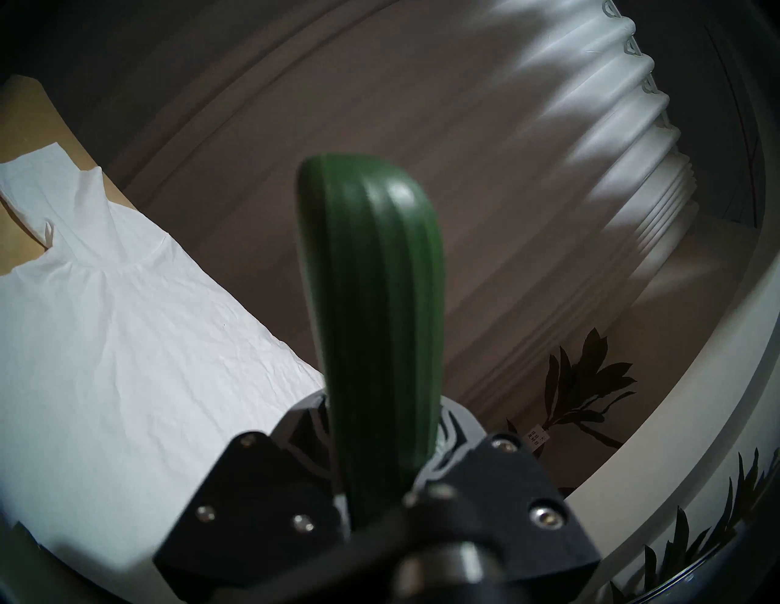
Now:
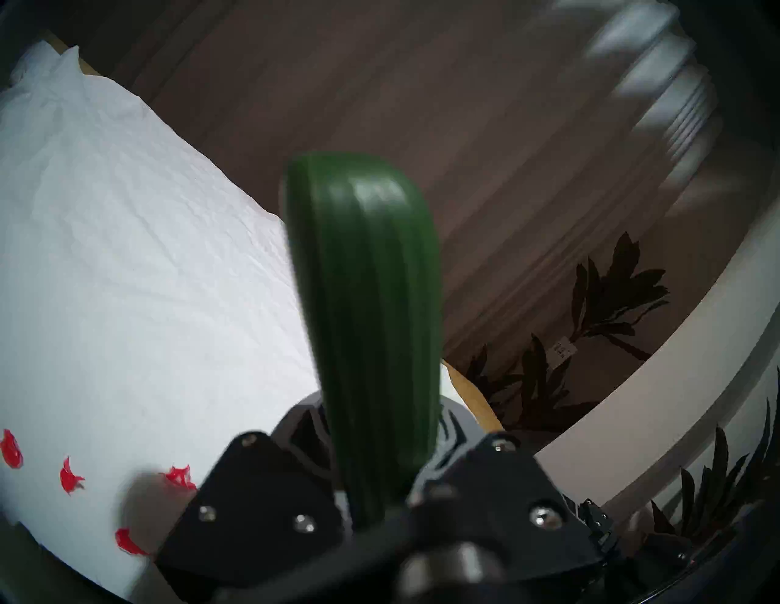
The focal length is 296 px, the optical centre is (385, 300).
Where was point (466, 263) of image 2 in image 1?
[447, 352]
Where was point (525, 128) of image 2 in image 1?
[505, 235]
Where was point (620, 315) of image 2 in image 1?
[590, 404]
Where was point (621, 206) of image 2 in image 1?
[591, 300]
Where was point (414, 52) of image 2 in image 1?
[411, 167]
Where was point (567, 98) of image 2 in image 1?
[544, 207]
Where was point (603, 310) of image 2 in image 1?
[574, 400]
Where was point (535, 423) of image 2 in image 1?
hidden
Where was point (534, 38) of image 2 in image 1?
[519, 153]
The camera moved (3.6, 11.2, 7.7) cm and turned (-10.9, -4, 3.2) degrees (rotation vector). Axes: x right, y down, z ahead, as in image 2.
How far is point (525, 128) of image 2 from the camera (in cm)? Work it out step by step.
Match in image 1: (505, 235)
Lens distortion: too large to triangulate
Depth ≈ 97.6 cm
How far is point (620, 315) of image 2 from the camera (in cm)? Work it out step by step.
Match in image 1: (590, 404)
Lens distortion: too large to triangulate
Depth ≈ 109.8 cm
